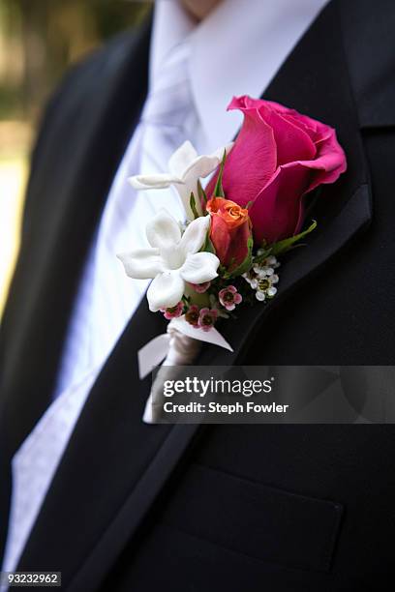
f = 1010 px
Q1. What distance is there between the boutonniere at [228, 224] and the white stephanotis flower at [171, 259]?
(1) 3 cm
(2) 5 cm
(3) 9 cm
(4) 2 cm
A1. (1) 3 cm

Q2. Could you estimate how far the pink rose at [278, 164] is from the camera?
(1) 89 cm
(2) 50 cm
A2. (2) 50 cm

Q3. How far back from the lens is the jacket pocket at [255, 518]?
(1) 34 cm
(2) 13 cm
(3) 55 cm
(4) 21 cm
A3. (3) 55 cm

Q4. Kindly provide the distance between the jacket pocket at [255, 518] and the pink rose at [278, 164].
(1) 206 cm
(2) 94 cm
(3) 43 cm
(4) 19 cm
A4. (4) 19 cm

